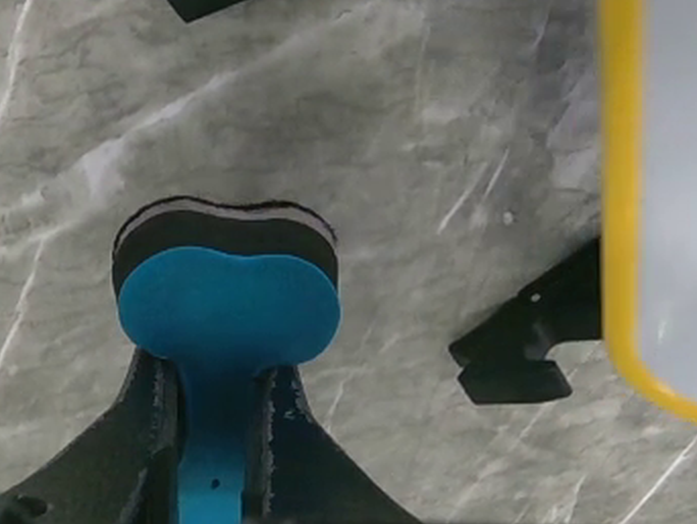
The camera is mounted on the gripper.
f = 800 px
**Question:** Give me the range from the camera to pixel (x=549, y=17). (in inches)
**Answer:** 8.6 inches.

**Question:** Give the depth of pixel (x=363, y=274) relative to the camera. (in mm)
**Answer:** 237 millimeters, roughly.

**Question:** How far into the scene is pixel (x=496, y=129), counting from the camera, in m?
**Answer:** That's 0.230 meters.

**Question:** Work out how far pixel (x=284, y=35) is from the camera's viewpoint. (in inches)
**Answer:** Somewhere near 7.7 inches.

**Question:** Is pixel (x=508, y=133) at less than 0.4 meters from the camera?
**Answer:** yes

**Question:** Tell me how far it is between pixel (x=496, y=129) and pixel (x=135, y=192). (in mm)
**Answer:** It comes to 102 millimeters.

